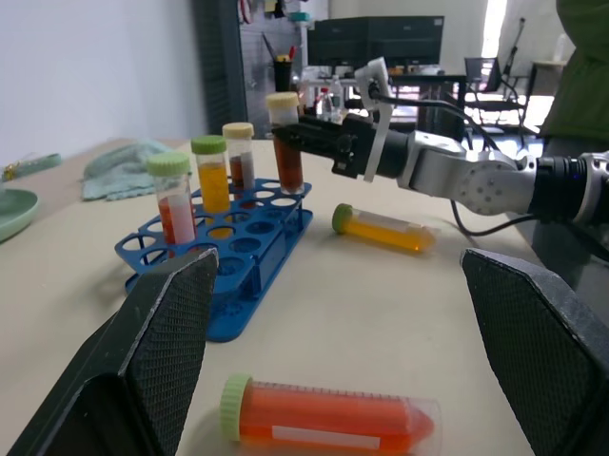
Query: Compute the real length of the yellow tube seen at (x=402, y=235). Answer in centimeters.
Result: 11.1
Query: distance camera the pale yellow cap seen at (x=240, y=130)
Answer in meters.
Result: 0.418
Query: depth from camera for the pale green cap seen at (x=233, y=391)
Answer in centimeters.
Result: 19.9
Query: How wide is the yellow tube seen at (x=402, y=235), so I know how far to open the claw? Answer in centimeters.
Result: 2.7
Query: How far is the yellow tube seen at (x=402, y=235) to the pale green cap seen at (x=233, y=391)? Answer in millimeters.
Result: 248
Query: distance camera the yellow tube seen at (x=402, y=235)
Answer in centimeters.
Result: 38.8
